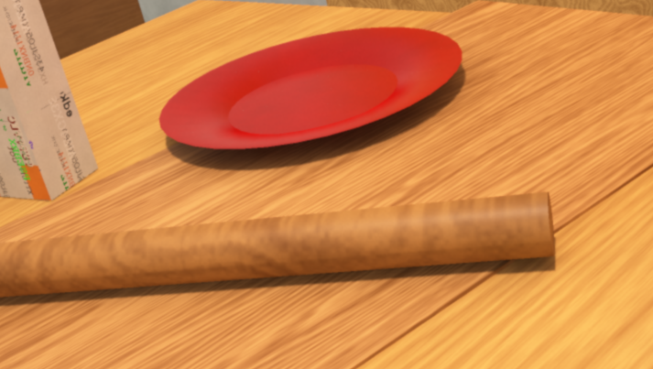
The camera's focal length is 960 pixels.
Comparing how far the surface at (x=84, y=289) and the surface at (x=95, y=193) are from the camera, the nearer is the surface at (x=84, y=289).
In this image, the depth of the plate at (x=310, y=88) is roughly 59.2cm.
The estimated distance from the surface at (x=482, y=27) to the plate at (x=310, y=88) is 13.0cm.
